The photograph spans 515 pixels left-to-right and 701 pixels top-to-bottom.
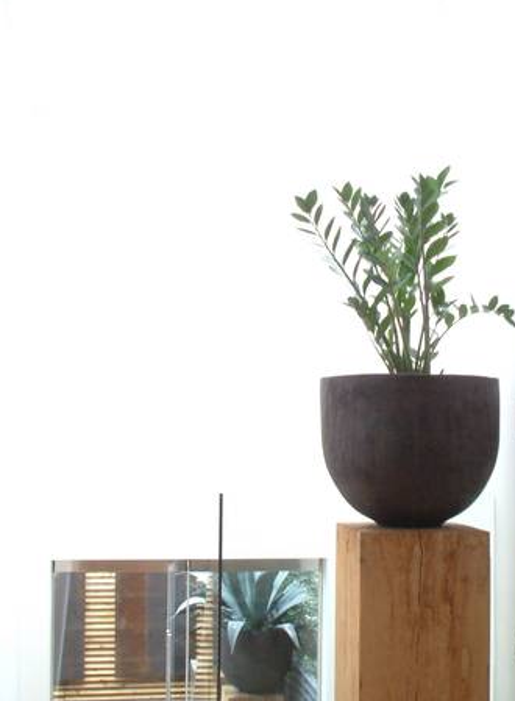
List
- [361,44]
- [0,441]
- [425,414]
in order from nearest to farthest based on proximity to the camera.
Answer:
[425,414]
[0,441]
[361,44]

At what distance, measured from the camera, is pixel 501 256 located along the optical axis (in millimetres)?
3407

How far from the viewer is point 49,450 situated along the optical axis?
5177mm

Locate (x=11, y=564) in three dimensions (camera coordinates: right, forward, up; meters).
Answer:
(-0.99, 4.45, -0.86)

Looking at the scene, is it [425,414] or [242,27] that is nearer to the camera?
[425,414]

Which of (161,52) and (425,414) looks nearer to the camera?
(425,414)

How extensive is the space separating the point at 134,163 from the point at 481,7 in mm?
2116

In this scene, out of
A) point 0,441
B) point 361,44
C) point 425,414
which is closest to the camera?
point 425,414

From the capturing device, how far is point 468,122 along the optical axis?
3821 mm

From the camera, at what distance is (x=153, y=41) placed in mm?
4987

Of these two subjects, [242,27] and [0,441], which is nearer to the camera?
[0,441]

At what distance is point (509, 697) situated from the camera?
10.5 ft

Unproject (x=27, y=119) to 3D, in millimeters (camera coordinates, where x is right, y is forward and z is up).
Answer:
(-1026, 4963, 1030)

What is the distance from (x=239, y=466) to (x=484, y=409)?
2.49 meters

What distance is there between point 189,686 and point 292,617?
521 mm

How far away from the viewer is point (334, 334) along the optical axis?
17.4 ft

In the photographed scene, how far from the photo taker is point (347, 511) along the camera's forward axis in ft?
16.8

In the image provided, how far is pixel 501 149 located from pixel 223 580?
1.83 meters

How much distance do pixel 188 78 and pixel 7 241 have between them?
1476 mm

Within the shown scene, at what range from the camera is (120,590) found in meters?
4.92

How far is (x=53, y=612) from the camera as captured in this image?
5.01 metres

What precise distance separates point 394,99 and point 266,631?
2518 mm

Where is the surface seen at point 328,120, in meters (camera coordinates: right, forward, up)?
(0.34, 5.33, 1.11)
